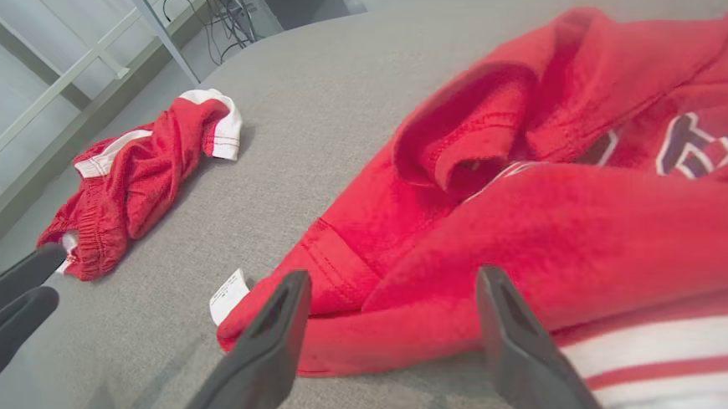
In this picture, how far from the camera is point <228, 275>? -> 26.7 cm
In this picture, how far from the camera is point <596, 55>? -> 15.3 cm
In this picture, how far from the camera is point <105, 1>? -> 158.7 cm
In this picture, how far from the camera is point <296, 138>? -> 32.9 cm
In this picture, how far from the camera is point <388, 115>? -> 29.0 cm
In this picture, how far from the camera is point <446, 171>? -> 15.8 cm
